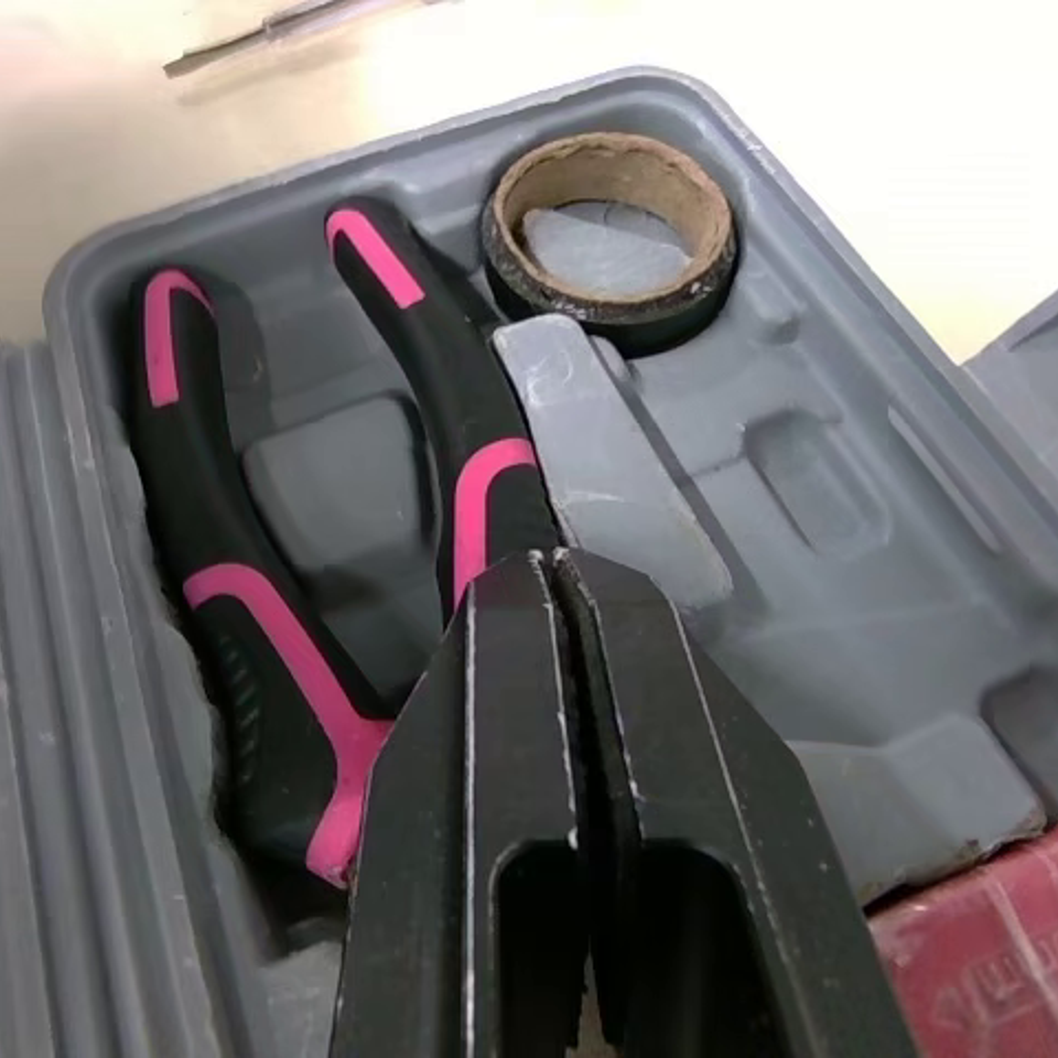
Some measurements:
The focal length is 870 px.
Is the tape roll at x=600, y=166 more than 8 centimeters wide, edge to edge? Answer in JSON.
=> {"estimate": false}
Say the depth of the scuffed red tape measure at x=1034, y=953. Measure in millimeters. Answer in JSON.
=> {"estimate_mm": 86}
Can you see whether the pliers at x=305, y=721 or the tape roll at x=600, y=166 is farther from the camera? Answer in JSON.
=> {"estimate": "tape roll"}
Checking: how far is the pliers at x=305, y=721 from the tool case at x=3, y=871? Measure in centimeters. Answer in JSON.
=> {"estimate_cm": 3.8}
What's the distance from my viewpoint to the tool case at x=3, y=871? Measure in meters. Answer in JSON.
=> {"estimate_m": 0.098}
